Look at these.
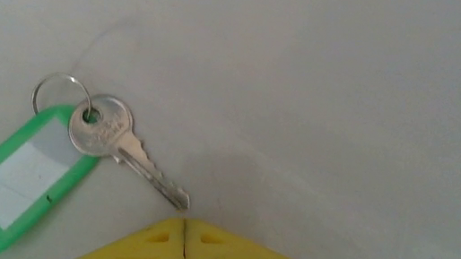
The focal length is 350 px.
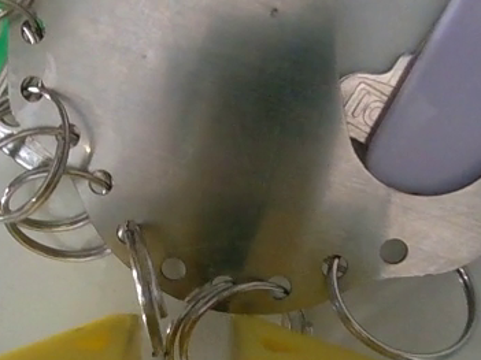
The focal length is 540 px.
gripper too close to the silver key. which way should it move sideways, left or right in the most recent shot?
left
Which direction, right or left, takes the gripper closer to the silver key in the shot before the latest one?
left
